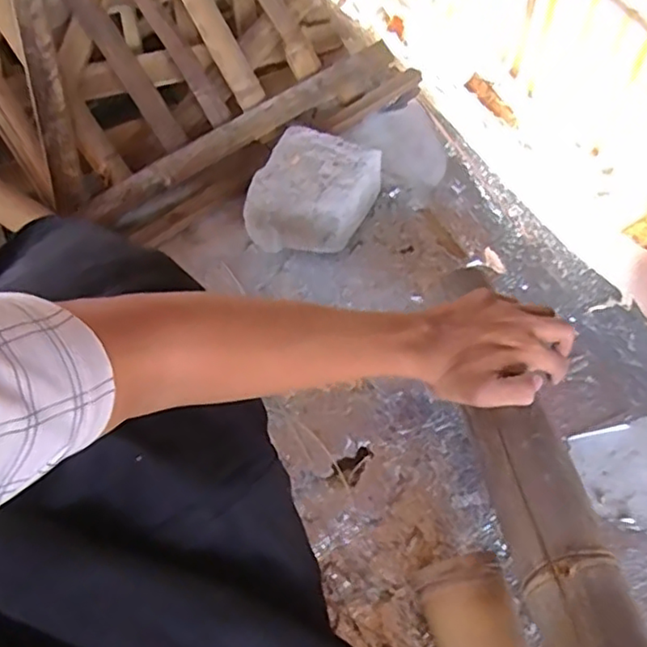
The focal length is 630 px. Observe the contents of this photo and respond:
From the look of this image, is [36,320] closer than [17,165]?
Yes

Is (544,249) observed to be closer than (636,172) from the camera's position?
Yes

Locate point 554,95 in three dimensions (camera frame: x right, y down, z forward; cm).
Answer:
(60.3, -59.5, 165.3)

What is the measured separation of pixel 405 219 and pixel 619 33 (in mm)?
987

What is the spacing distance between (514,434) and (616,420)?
0.561 ft

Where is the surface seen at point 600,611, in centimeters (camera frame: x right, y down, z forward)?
(18.0, 18.7, 41.1)

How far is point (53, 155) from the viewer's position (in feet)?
2.226

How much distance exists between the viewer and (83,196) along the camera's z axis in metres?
0.674

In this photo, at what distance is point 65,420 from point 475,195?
606 millimetres

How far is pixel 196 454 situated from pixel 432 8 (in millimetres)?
1977

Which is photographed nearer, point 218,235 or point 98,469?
point 98,469

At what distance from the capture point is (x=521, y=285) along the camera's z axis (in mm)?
700

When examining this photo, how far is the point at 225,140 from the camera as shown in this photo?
0.720m

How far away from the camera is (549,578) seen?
43.7cm

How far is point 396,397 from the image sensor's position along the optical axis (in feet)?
2.087

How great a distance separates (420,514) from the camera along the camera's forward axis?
58.2 cm

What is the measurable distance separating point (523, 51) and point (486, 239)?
117.1 centimetres

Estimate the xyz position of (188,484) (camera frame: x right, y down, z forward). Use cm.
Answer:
(-8.6, 10.3, 40.5)

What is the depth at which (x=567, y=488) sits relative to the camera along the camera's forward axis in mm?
472

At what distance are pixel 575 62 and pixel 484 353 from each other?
1.310 metres

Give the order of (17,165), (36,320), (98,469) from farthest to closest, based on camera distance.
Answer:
(17,165), (98,469), (36,320)

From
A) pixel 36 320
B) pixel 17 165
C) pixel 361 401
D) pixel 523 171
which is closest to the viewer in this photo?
pixel 36 320

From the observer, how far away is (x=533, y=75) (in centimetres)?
168.1
